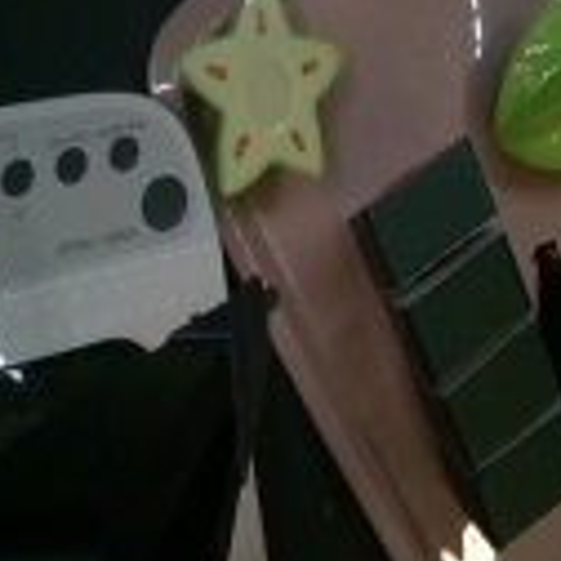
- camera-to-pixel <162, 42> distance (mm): 217
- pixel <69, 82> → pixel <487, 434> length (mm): 153
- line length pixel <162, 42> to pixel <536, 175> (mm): 131
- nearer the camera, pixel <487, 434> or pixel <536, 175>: pixel <487, 434>
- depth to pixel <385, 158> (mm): 234
